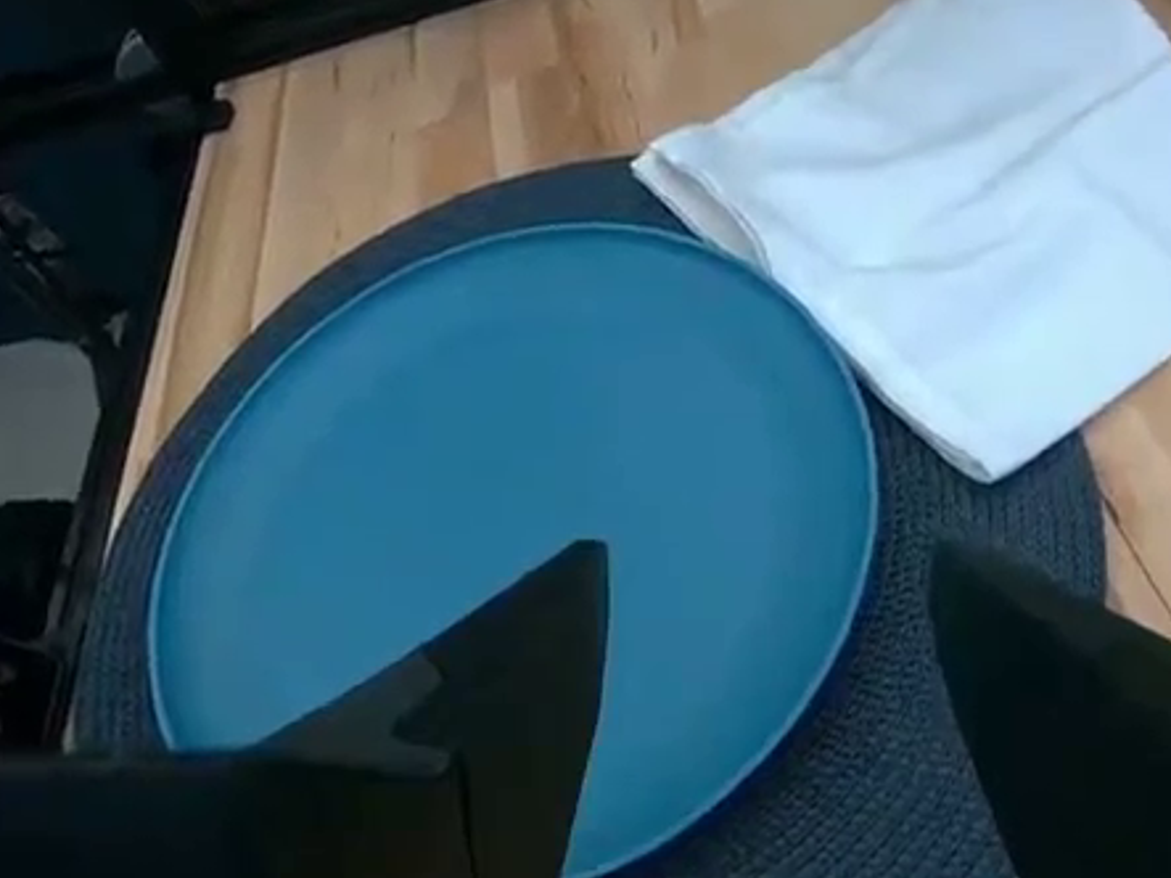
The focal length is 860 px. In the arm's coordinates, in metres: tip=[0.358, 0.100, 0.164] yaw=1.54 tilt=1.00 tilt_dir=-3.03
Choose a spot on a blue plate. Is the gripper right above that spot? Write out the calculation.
Blue plate: pixel (572, 387)
Going straight down, the gripper lands at: (856, 828)
Gap right in the picture ≈ -0.095 m
Gap up in the picture ≈ 0.168 m
Picture right, in the arm's axes = (cos(yaw), sin(yaw)) = (cos(1.54), sin(1.54)) = (0.031, 1.000)
Picture up, in the arm's axes = (-sin(yaw), cos(yaw)) = (-1.000, 0.031)
Move = gap right × picture right + gap up × picture up = -0.095 × (0.031, 1.000) + 0.168 × (-1.000, 0.031) = (-0.171, -0.090) m
Goal = tip + move = (0.358, 0.100) + (-0.171, -0.090) = (0.187, 0.010) m
Distance to move = √((-0.171)² + (-0.090)²) = 0.193 m
Lined up (within 0.02 m)? 0.193 ≥ 0.02, so no
